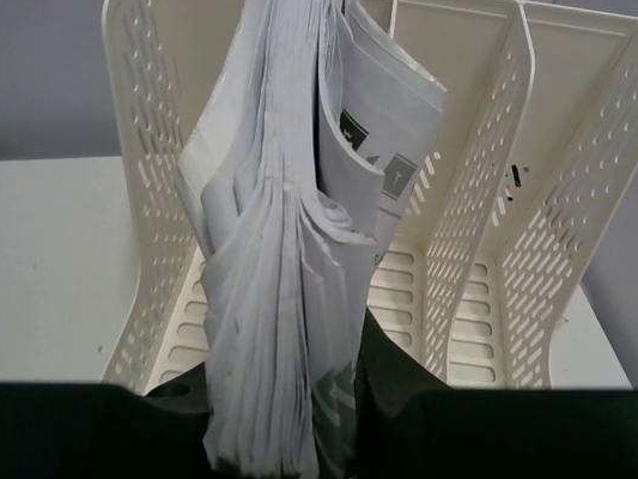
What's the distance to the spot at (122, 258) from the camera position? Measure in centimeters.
49.0 cm
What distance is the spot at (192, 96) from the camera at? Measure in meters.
0.382 m
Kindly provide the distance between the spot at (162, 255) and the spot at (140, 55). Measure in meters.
0.166 m
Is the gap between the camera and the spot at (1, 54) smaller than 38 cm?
No
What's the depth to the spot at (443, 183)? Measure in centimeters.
42.8 cm
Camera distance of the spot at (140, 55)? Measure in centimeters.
30.8 cm
